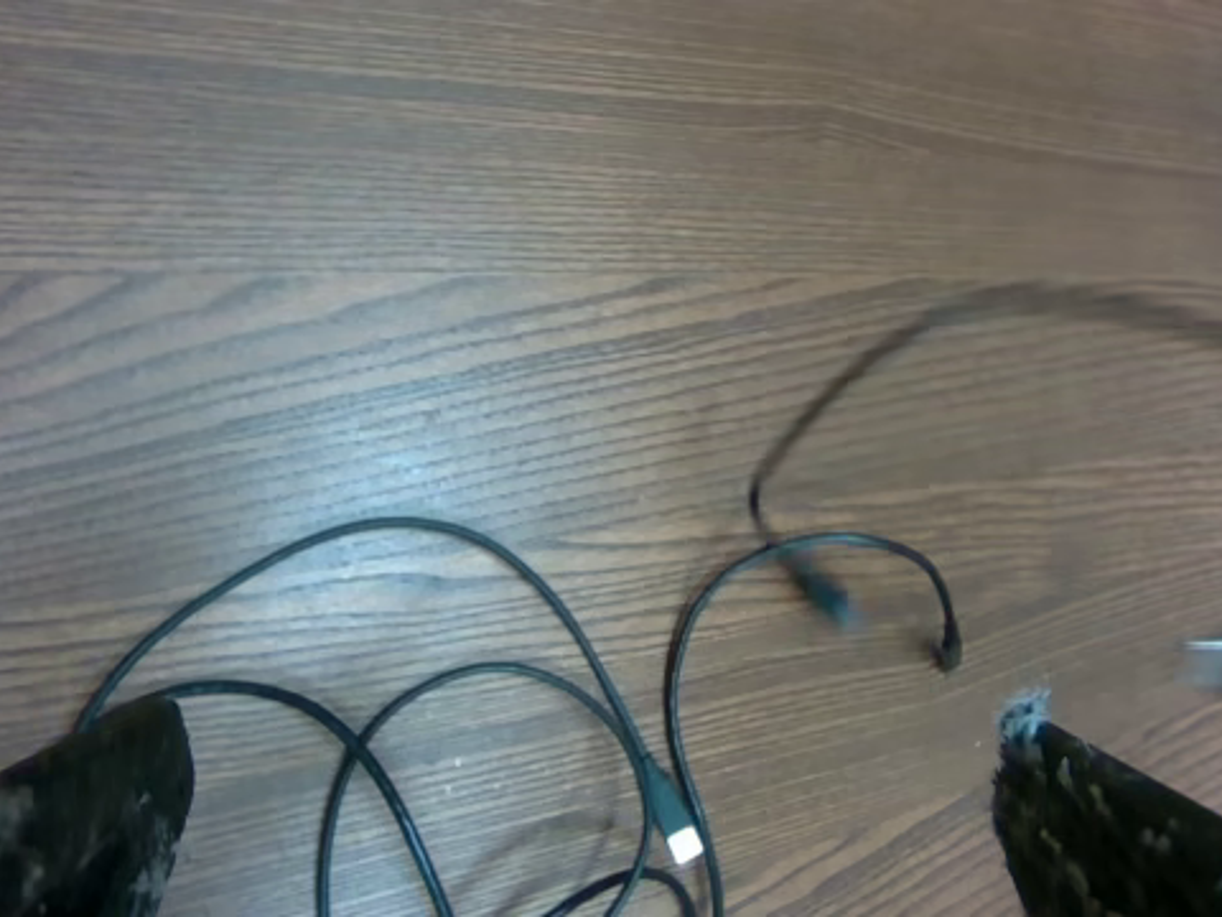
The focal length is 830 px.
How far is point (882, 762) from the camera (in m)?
0.419
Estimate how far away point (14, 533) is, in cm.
28.5
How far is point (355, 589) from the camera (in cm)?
32.9
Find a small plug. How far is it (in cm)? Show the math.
Pixel: (668, 811)
Opposite edges: (646, 760), (692, 859)
Size in pixels = √((692 - 646)² + (859 - 760)²) = 109 px
Actual size ≈ 4.9 cm
Depth = focal length × actual size / size in pixels = 830 × 4.9 / 109 = 37.3 cm
